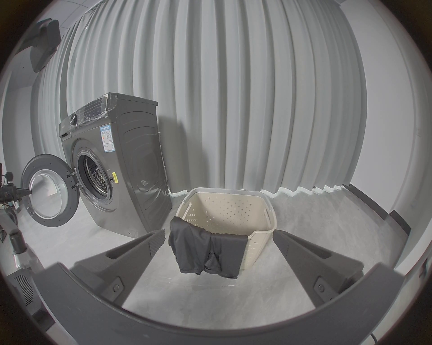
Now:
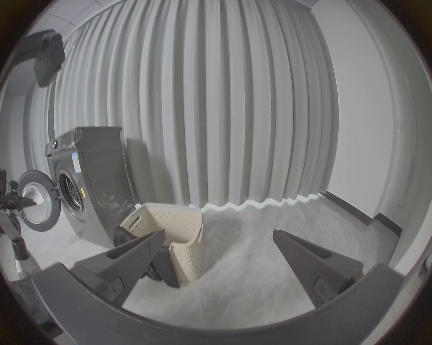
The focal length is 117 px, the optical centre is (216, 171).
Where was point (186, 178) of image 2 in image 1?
[224, 162]
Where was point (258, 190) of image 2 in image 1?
[293, 178]
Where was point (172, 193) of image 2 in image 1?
[207, 178]
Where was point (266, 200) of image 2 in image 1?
[298, 188]
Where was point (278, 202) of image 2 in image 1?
[309, 190]
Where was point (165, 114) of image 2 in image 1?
[206, 92]
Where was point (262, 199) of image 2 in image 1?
[295, 187]
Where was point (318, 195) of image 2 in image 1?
[342, 187]
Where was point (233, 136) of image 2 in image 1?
[276, 120]
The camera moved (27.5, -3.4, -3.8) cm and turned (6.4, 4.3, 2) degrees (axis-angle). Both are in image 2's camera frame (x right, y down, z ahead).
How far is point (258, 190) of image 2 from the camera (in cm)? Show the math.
Match in image 1: (293, 178)
Lens distortion: too large to triangulate
Depth ≈ 115.0 cm
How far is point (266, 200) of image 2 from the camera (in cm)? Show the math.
Match in image 1: (298, 188)
Lens distortion: too large to triangulate
Depth ≈ 124.1 cm
